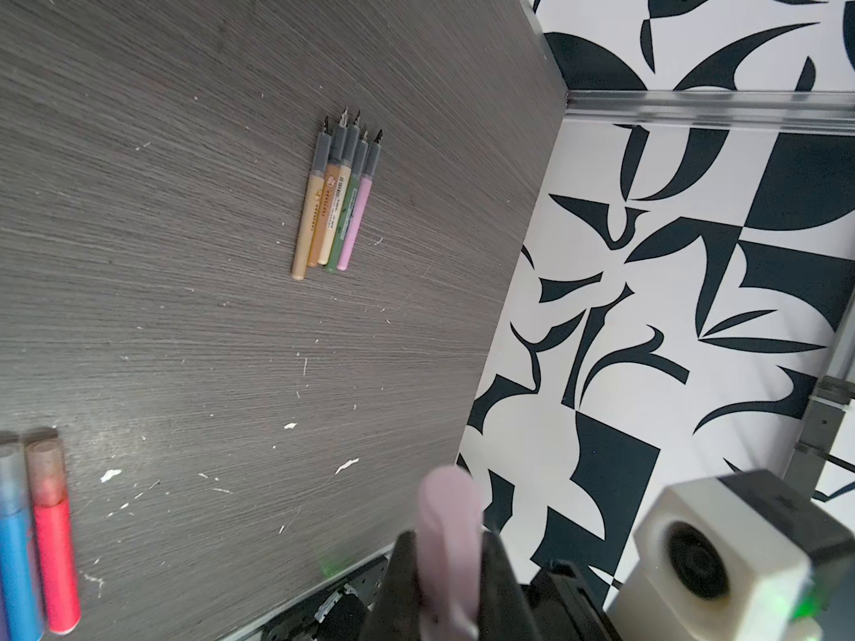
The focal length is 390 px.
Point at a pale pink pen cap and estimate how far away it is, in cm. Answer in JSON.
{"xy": [43, 453], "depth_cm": 22.5}
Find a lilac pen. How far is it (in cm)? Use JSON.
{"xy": [373, 149], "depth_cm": 35.2}
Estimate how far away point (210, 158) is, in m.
0.258
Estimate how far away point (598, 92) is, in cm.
65.9
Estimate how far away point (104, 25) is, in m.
0.202
